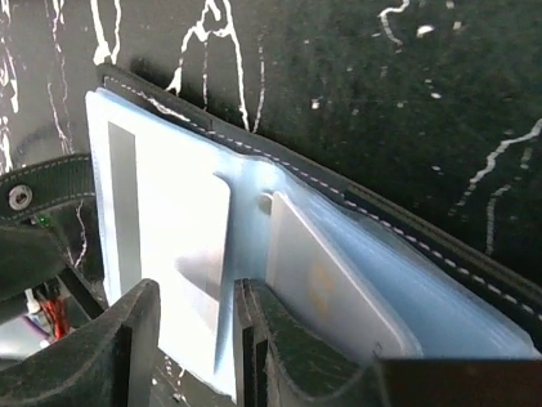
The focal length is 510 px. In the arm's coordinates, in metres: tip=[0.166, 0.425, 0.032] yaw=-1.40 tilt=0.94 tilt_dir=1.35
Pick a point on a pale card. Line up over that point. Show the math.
Pale card: pixel (339, 291)
Going straight down, the gripper lands at: (208, 282)
Gap right in the picture ≈ 0.046 m
Gap up in the picture ≈ 0.028 m
Picture right, in the arm's axes = (cos(yaw), sin(yaw)) = (cos(-1.40), sin(-1.40)) = (0.170, -0.985)
Picture up, in the arm's axes = (-sin(yaw), cos(yaw)) = (0.985, 0.170)
Move = gap right × picture right + gap up × picture up = 0.046 × (0.170, -0.985) + 0.028 × (0.985, 0.170) = (0.035, -0.041) m
Goal = tip + move = (0.166, 0.425) + (0.035, -0.041) = (0.201, 0.384) m
Length of the move = √(0.035² + (-0.041)²) = 0.054 m
Lined up to begin with (within 0.02 m)? 0.054 ≥ 0.02, so no
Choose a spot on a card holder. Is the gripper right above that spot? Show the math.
Card holder: pixel (390, 233)
Going straight down, the gripper lands at: (208, 282)
Gap right in the picture ≈ 0.049 m
Gap up in the picture ≈ 0.039 m
Picture right, in the arm's axes = (cos(yaw), sin(yaw)) = (cos(-1.40), sin(-1.40)) = (0.170, -0.985)
Picture up, in the arm's axes = (-sin(yaw), cos(yaw)) = (0.985, 0.170)
Move = gap right × picture right + gap up × picture up = 0.049 × (0.170, -0.985) + 0.039 × (0.985, 0.170) = (0.047, -0.042) m
Goal = tip + move = (0.166, 0.425) + (0.047, -0.042) = (0.213, 0.383) m
Length of the move = √(0.047² + (-0.042)²) = 0.063 m
Lined up (within 0.02 m)? 0.063 ≥ 0.02, so no
